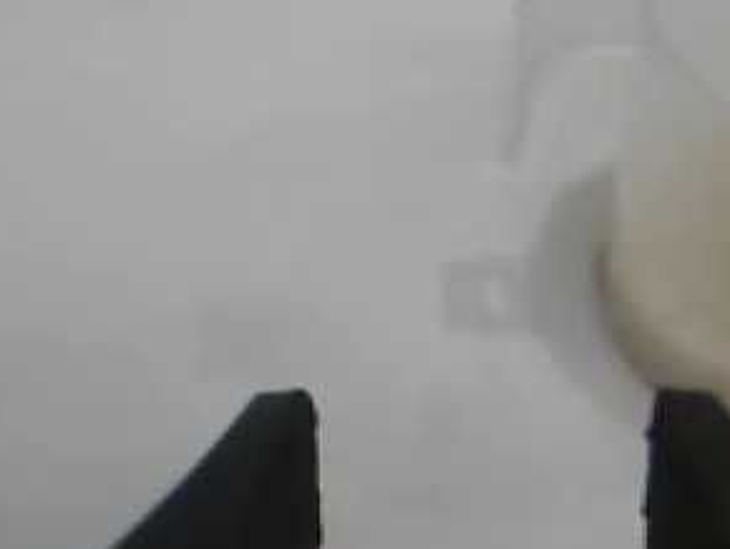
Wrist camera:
(1) Find the real distance, not the image one, between the spot at x=550, y=245 and the spot at x=66, y=33. (in centimetres)
Solution: 11.7
(2) Find the real distance, not the image one, between the spot at x=255, y=512 and the spot at x=33, y=394. (in centimetres)
Solution: 14.0
(3) Find the real distance, not the image one, between the spot at x=16, y=452 and the spot at x=562, y=469. (in centimetres)
Solution: 9.0
(4) Which is nearest the camera out of the spot at x=255, y=512 and the spot at x=550, y=245?
Solution: spot at x=255, y=512
(5) If I'm looking through this camera, how far away is the spot at x=16, y=452 (centimetres)?
Solution: 22.2
(6) Seen from the camera, which is farther off, the spot at x=66, y=33 or the spot at x=562, y=469?
Solution: spot at x=66, y=33
(7) What's the camera's distance to the spot at x=534, y=313 (centimetres)?
Solution: 23.8
